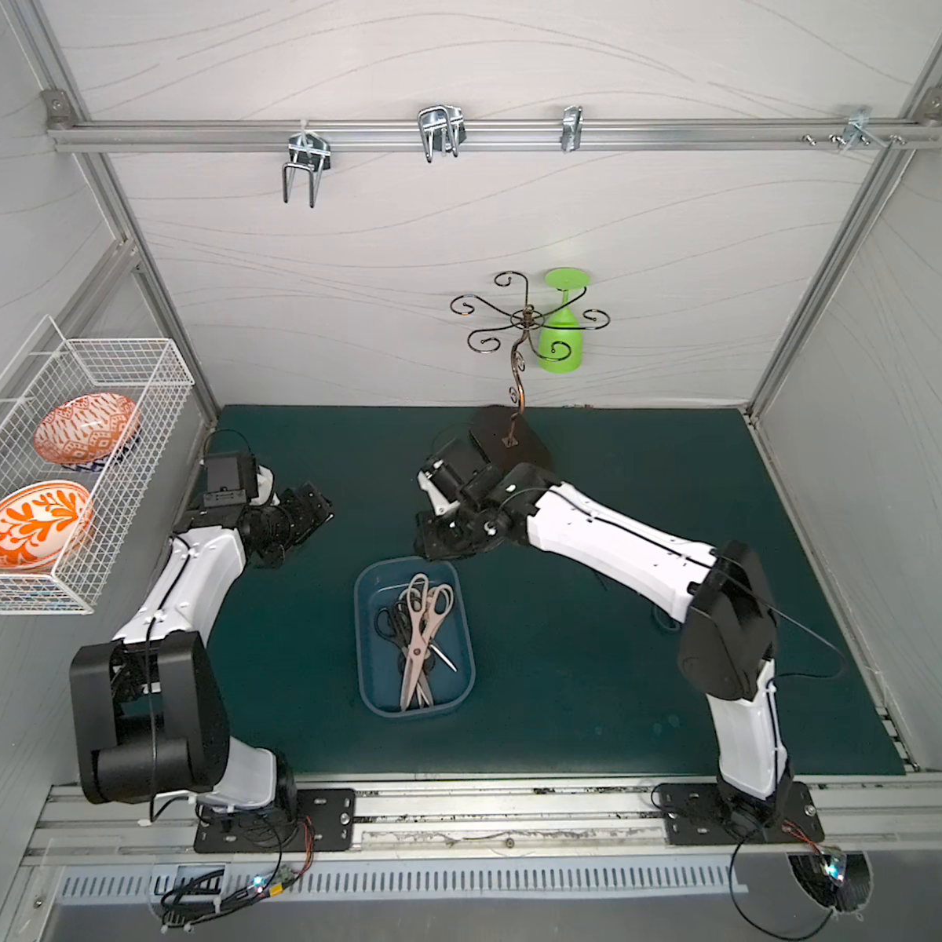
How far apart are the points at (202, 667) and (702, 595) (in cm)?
41.9
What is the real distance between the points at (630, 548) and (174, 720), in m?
0.415
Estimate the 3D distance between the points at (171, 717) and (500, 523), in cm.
34.0
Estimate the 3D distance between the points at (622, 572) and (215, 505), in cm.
48.0
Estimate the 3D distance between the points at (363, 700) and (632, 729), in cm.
38.9
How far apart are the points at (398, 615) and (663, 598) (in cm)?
48.9
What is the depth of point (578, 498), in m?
0.601
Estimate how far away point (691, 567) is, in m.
0.521
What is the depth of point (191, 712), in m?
0.437
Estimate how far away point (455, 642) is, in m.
0.902
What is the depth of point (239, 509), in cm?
64.7
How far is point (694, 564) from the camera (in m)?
0.520
